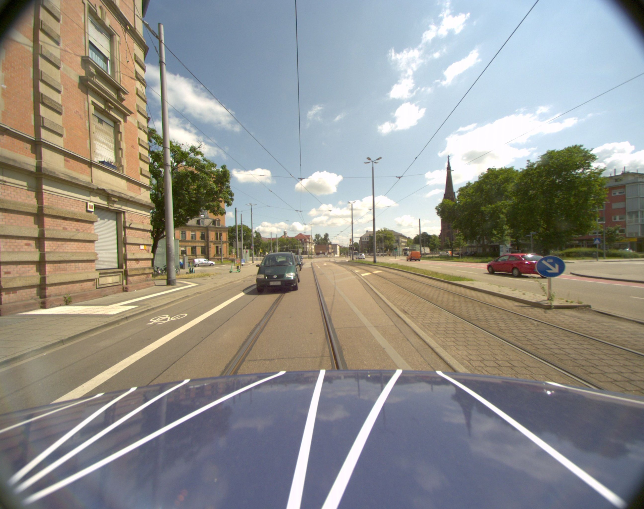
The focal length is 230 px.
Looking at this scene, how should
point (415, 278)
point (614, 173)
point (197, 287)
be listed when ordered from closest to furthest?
point (197, 287), point (415, 278), point (614, 173)

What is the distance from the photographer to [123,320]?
240 inches

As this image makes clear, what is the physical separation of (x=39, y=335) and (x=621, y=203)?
85.8 meters

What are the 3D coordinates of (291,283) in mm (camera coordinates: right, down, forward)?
(-1308, 1078, 9283)

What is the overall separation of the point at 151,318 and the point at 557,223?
50951 mm

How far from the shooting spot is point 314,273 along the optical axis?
1976cm

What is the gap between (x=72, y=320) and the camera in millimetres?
5973

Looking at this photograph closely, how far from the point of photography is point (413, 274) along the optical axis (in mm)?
15695

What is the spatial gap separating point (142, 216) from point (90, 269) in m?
3.45

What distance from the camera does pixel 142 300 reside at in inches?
330

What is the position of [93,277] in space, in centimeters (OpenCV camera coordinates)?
(-810, 72, 797)

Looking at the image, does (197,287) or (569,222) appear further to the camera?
(569,222)

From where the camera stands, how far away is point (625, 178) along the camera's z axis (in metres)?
49.1

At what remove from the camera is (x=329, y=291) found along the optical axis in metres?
10.1

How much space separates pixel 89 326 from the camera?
217 inches

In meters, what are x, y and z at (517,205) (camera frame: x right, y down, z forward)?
(36.26, -9.59, 42.24)

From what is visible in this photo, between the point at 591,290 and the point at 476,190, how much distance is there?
5166 centimetres

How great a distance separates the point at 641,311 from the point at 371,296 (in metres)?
6.83

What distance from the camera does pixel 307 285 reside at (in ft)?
39.5

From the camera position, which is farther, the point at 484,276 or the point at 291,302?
the point at 484,276

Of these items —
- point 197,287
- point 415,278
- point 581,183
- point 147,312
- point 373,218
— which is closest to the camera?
point 147,312

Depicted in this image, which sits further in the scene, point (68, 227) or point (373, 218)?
point (373, 218)

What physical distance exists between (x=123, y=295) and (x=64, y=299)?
2.27 m
